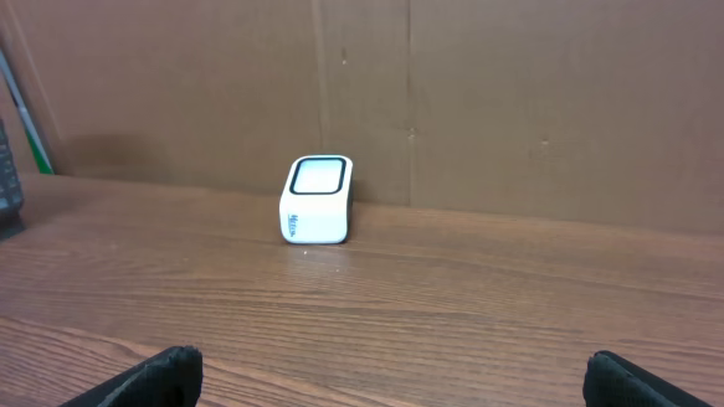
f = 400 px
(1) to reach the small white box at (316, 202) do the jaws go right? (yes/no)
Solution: No.
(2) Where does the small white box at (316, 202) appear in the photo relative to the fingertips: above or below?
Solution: Above.
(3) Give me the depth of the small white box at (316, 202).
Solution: ~20.8 inches.
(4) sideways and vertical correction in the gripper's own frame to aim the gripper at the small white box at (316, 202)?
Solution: Left by 4.1 inches, down by 4.9 inches.
